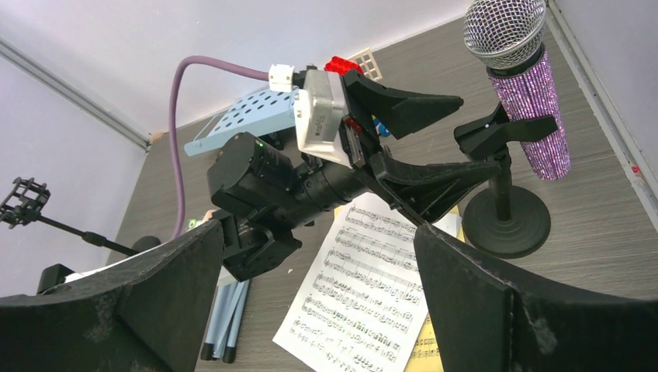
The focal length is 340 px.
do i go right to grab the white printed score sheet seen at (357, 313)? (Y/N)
Y

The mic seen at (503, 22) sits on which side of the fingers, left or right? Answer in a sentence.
To center on the mic seen at (503, 22), the arm must translate right.

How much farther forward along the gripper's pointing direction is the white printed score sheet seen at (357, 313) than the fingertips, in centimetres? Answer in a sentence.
The forward offset of the white printed score sheet seen at (357, 313) from the gripper's fingertips along the gripper's pointing direction is 10.1cm.

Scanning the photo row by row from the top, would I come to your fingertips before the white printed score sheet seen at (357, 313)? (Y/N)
Y.

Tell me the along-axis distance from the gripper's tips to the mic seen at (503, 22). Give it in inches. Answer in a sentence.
Projected onto the approach axis, the distance from the fingertips to the mic seen at (503, 22) comes to 5.5in.

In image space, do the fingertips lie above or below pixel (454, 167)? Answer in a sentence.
In the frame, the fingertips are below pixel (454, 167).

